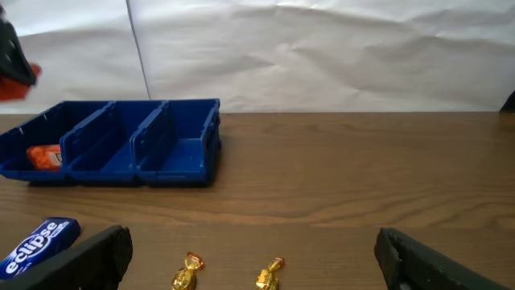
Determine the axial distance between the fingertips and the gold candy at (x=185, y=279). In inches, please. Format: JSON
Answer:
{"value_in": 3.4}
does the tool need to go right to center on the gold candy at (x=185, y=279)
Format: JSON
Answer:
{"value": false}
